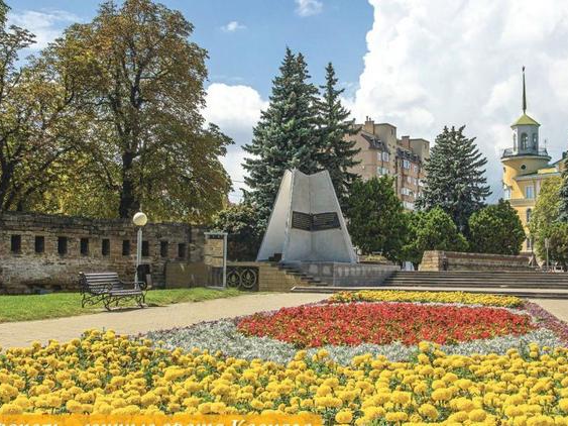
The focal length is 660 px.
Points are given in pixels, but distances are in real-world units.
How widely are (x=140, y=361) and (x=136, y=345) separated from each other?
0.68 m

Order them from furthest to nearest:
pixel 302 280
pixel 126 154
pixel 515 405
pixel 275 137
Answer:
1. pixel 275 137
2. pixel 126 154
3. pixel 302 280
4. pixel 515 405

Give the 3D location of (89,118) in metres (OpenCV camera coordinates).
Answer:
(-8.49, -4.11, 29.05)

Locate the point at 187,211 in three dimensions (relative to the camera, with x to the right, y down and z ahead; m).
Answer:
(-4.73, -0.07, 32.53)

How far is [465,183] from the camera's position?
168ft

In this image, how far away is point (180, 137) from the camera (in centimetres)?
3048

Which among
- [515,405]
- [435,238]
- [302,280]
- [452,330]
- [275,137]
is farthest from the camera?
[435,238]

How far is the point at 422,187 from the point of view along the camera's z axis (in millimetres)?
54155

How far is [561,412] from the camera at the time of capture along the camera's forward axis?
4.37 metres

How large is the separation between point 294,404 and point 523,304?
46.3 feet

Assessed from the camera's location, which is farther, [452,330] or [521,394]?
[452,330]

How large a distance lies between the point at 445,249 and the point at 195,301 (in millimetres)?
30462

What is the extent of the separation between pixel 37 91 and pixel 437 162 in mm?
33454

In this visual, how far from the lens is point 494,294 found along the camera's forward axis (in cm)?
2198

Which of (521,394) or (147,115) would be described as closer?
(521,394)

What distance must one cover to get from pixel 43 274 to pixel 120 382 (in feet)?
67.9

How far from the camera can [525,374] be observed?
19.2ft

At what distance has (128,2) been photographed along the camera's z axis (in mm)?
31383

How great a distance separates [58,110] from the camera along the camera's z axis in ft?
94.4

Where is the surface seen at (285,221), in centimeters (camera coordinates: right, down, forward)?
(5, 37, 2863)

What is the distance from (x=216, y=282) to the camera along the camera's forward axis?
84.9ft

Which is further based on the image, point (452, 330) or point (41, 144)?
point (41, 144)

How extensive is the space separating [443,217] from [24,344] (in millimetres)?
40272
